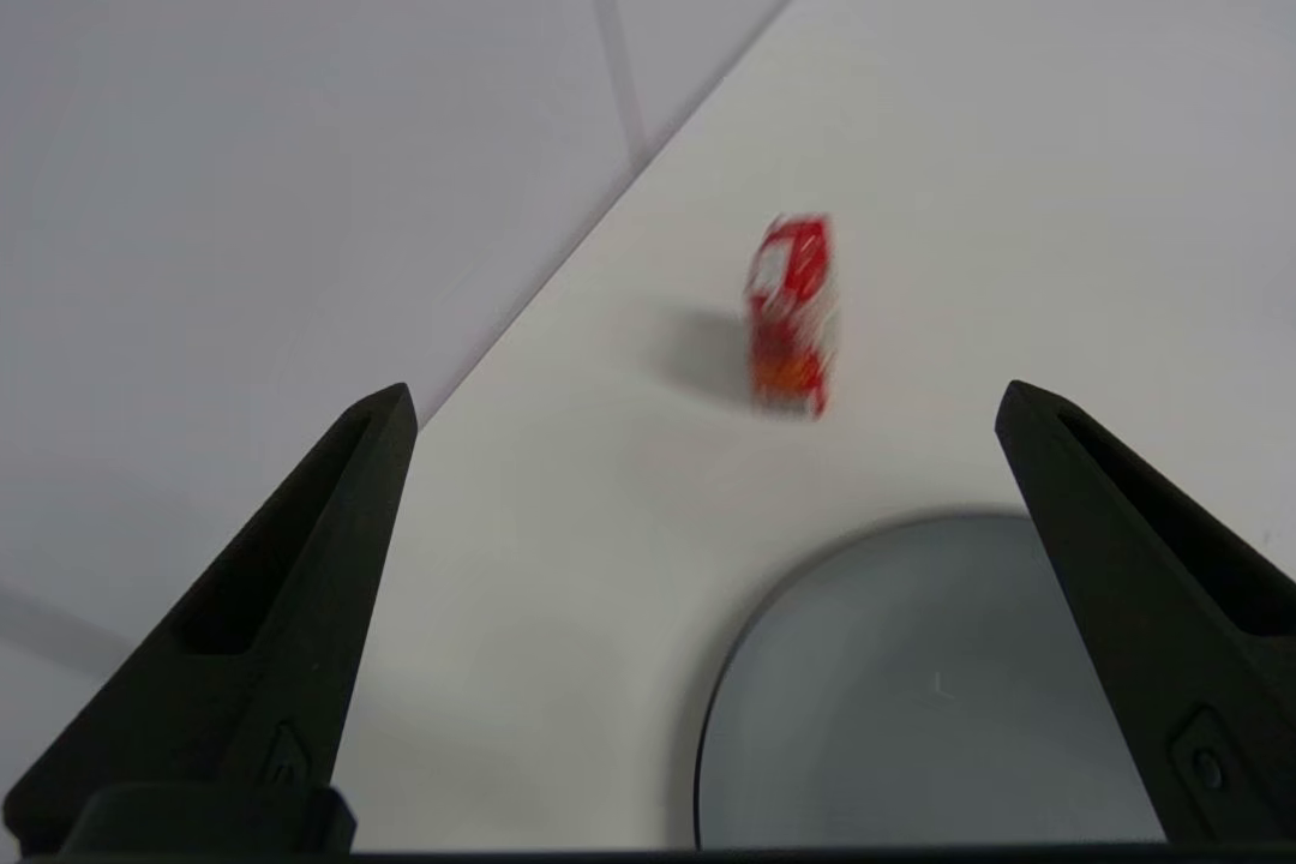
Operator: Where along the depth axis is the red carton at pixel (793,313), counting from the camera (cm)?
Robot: 33.8 centimeters.
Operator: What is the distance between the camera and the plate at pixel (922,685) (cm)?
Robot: 30.4 centimeters.
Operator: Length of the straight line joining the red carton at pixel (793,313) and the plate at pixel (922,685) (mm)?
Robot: 162 millimeters.
